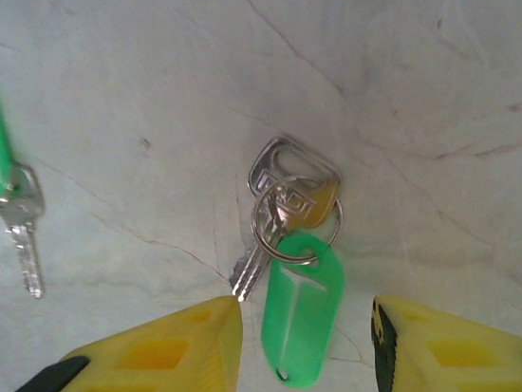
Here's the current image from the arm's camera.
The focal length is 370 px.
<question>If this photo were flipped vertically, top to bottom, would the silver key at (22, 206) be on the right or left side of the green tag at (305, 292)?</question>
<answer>left</answer>
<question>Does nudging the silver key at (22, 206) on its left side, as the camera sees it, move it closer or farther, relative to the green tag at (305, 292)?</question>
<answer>closer</answer>
